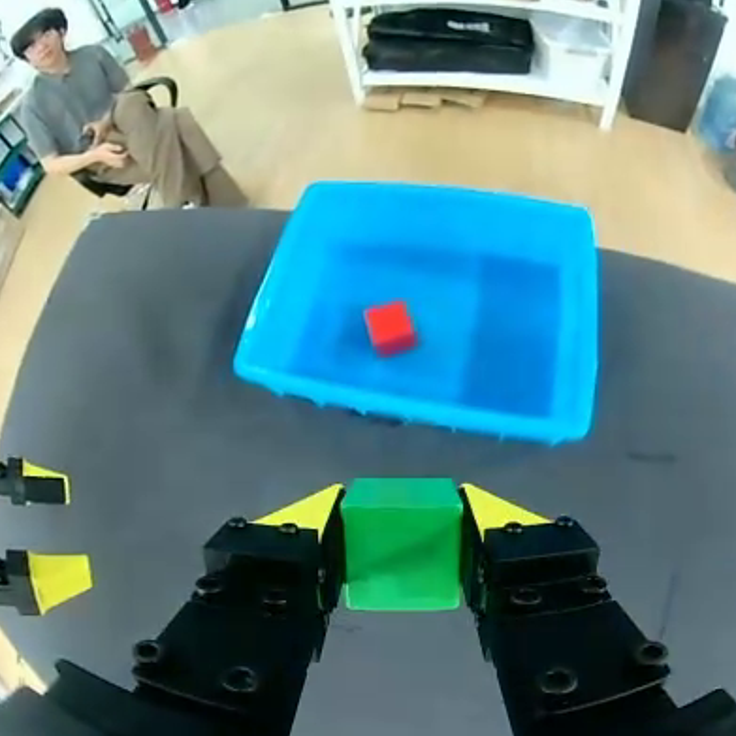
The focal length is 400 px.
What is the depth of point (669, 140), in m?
1.33
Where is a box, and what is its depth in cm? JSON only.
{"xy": [304, 300], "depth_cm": 31.7}
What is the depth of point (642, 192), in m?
1.23
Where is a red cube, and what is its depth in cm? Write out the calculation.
Location: (390, 328)
Edge pixels: (384, 306), (398, 353)
Apparent size = sqrt((398 - 384)**2 + (353 - 306)**2) = 49 px
True size ~ 3.6 cm
Depth = focal length * true size / apparent size = 400 * 3.6 / 49 = 29.4 cm
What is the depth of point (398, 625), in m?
0.23
